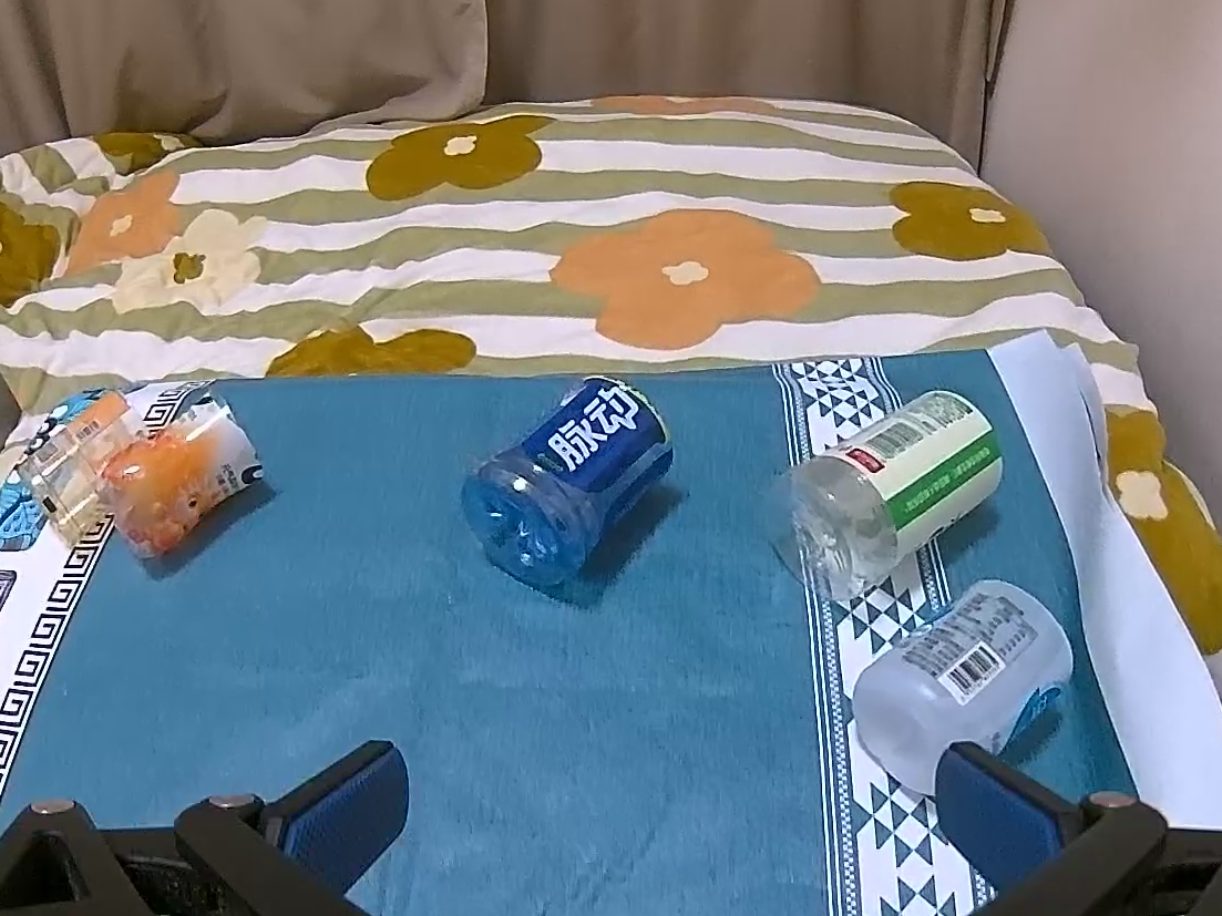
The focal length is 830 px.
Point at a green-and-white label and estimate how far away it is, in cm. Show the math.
Position in the image: (932, 460)
Opposite edges: (893, 413), (963, 514)
Span in pixels = √((963 − 893)² + (514 − 413)²) = 123 px
Real span ≈ 5.7 cm
Distance from the camera = focal length × real span / span in pixels = 830 × 5.7 / 123 = 38.5 cm
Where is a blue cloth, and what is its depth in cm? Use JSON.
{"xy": [612, 764], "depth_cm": 32.9}
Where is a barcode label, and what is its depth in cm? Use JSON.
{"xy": [982, 665], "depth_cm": 28.8}
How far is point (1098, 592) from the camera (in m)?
0.331
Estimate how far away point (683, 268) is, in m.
0.888
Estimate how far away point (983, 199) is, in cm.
100.4
